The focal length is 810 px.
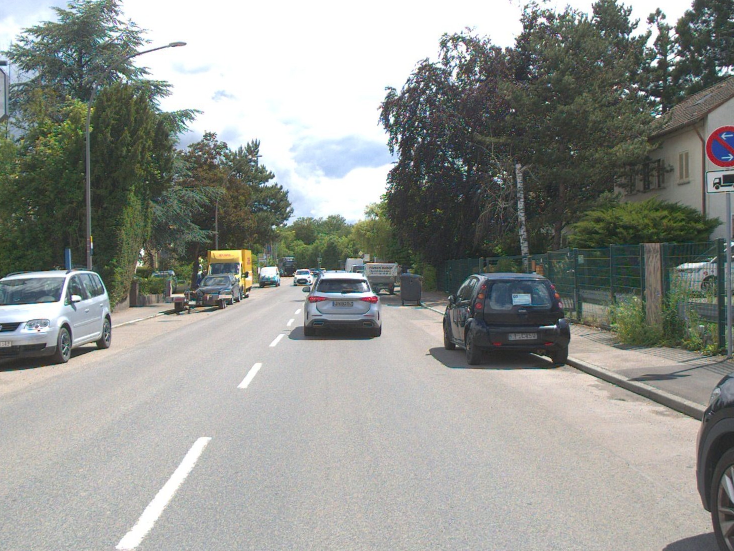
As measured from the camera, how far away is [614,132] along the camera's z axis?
127 feet

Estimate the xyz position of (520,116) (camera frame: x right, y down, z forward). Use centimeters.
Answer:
(762, -751, 4029)

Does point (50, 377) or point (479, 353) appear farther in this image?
point (479, 353)

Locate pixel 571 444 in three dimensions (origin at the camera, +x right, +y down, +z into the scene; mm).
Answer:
(1795, 1414, 7138)

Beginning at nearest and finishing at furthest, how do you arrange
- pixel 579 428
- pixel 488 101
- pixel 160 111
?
pixel 579 428
pixel 160 111
pixel 488 101

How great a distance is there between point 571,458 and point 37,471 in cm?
427

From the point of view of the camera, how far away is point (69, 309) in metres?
14.8

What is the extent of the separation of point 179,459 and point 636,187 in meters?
38.2

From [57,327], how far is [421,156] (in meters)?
29.0

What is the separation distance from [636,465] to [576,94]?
31.9 meters

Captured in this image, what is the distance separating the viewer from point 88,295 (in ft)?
53.1

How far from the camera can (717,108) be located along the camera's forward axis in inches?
1297

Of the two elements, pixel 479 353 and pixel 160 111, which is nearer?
pixel 479 353

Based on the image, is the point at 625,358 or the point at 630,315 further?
the point at 630,315

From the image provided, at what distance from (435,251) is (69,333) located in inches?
1180

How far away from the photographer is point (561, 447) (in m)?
7.11

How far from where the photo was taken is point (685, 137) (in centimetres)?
3515

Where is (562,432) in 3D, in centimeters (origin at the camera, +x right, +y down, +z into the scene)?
(188, 143, 777)

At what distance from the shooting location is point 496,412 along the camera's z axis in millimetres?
8793

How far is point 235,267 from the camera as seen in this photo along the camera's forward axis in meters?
46.1

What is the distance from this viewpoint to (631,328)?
15455mm

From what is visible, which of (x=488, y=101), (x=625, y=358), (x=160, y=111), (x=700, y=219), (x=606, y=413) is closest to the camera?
(x=606, y=413)

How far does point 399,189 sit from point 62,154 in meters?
18.0
